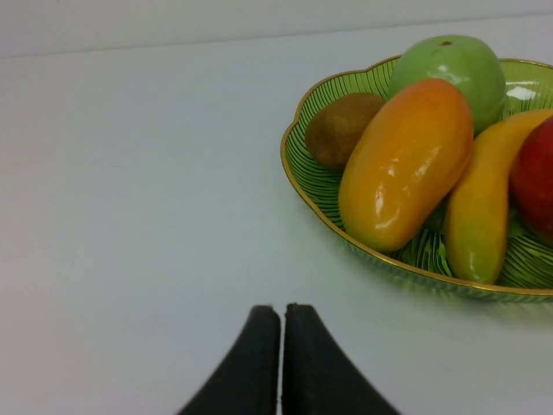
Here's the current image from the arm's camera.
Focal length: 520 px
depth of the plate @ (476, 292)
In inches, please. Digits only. 9.9
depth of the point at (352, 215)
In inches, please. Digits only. 10.9
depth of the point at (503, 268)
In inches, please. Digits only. 11.6
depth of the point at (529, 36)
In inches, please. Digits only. 21.2
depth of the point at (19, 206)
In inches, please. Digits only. 14.4
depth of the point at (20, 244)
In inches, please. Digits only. 13.2
